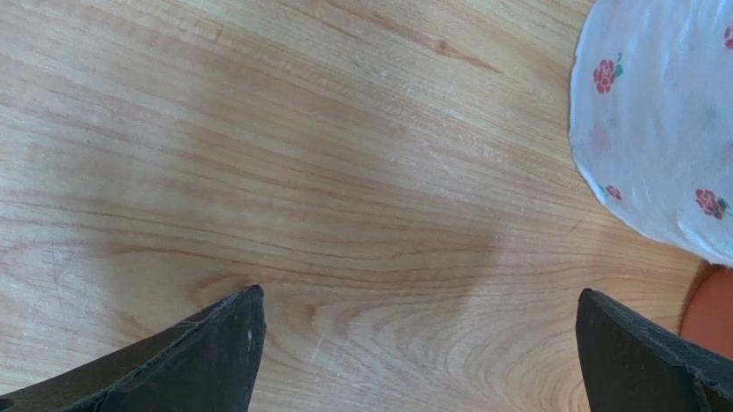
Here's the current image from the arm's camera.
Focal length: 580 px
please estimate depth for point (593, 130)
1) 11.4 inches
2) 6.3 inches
2)
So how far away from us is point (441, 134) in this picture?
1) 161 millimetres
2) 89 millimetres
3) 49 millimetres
1)
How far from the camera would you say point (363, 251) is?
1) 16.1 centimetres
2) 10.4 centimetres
1)
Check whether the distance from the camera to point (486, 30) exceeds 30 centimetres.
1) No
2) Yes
1)
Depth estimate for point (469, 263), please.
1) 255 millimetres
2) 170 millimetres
2)
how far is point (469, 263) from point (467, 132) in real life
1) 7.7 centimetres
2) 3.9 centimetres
2)
